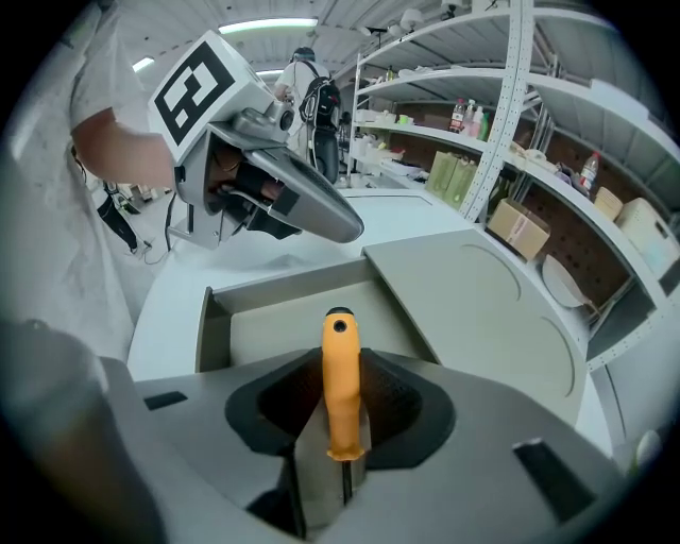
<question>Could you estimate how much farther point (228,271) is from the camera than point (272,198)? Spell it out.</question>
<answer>Six centimetres.</answer>
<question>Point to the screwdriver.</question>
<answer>(340,373)</answer>
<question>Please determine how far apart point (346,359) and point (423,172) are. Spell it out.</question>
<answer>One hundred fifty-eight centimetres.</answer>
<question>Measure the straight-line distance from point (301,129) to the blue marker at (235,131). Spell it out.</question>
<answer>No blue marker visible.</answer>
